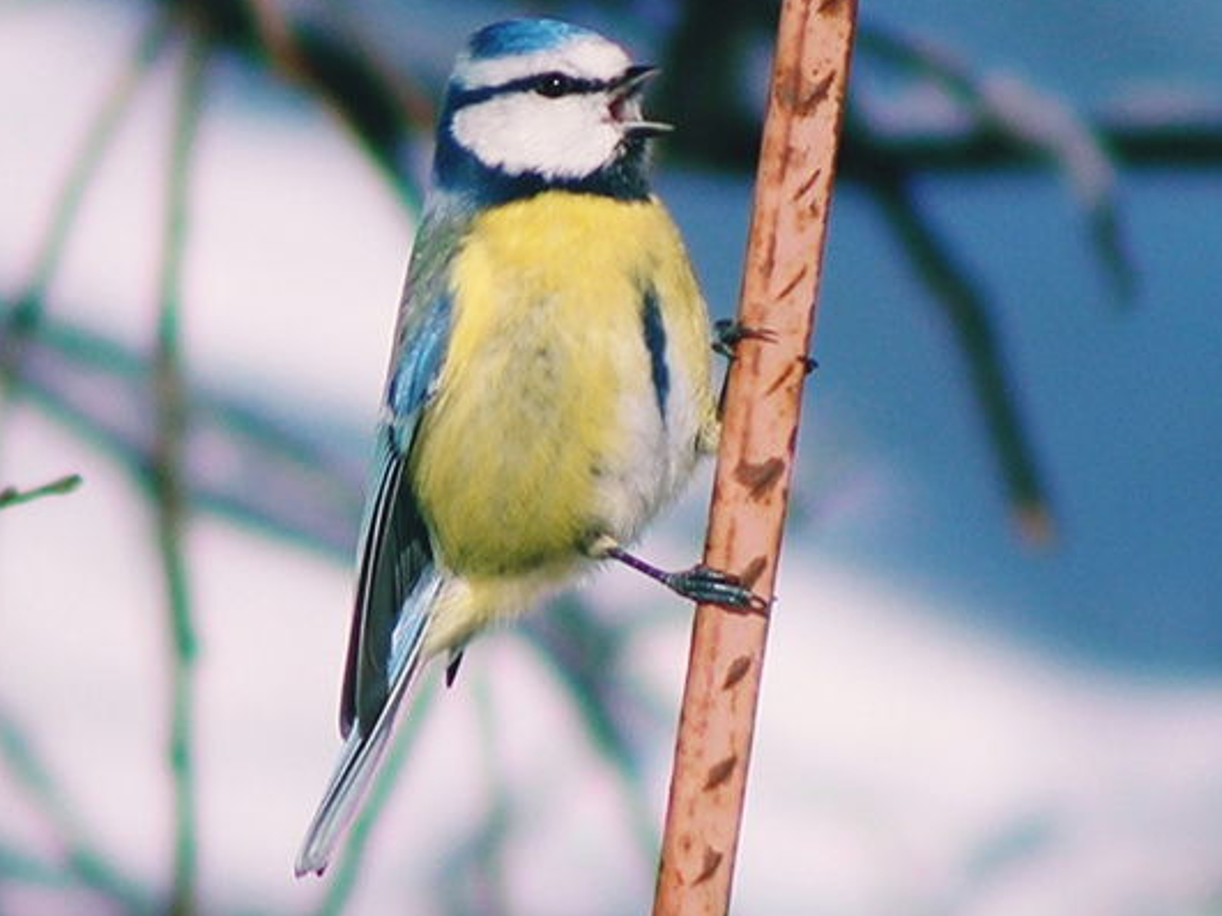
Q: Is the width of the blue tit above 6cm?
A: no
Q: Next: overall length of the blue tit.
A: roughly 11.0cm
